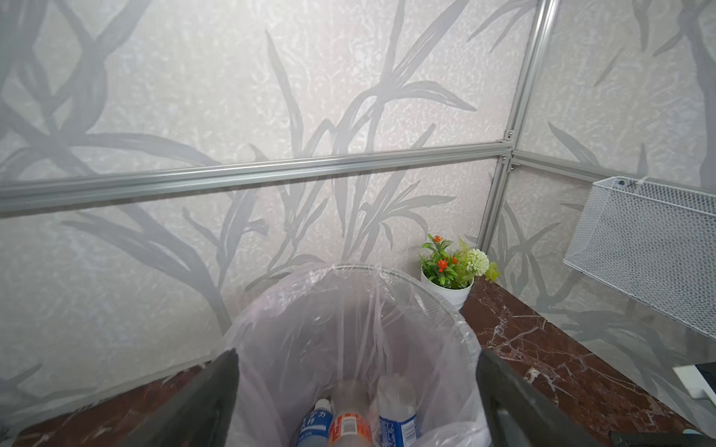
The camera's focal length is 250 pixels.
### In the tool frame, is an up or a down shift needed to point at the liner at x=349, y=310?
down

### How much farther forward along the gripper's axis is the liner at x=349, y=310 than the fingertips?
0.241 m

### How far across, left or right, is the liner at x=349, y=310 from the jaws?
0.007 m left

